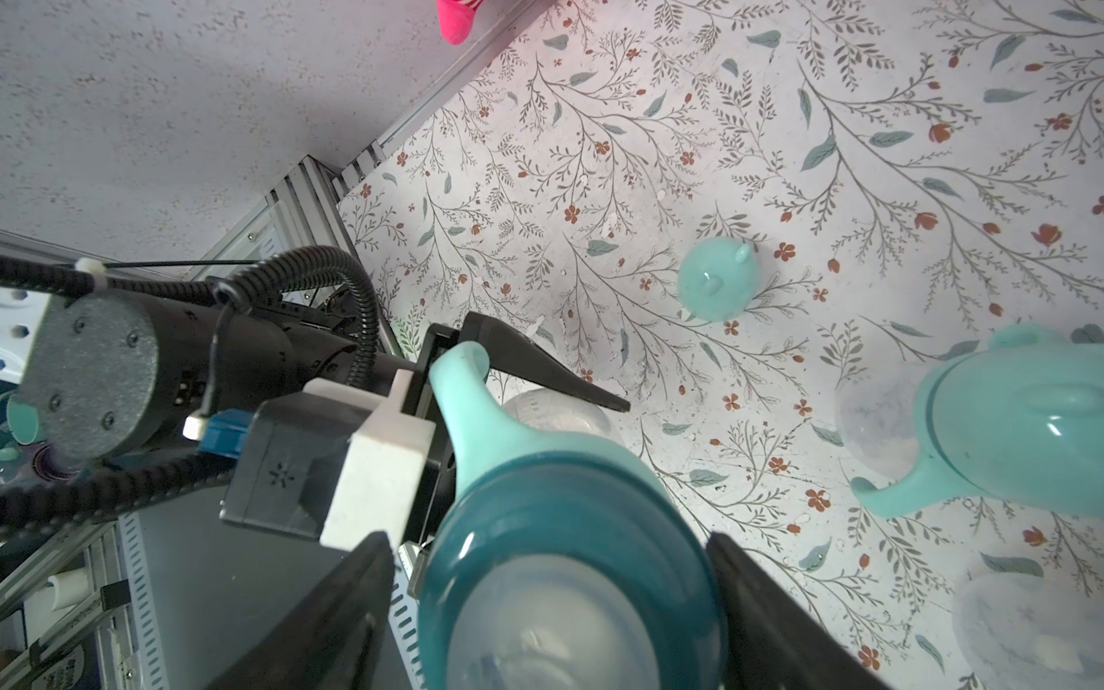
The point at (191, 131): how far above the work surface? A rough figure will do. around 0.11 m
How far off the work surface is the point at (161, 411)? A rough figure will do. around 0.29 m
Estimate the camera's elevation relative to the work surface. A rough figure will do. around 0.38 m
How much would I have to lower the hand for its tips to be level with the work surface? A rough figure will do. around 0.28 m
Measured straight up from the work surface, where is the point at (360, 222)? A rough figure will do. around 0.00 m
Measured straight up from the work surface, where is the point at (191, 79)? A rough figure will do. around 0.14 m
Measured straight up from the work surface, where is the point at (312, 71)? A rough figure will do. around 0.07 m
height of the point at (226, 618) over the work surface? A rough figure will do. around 0.00 m
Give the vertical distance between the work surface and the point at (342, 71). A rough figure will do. around 0.04 m
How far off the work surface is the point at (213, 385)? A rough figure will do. around 0.27 m
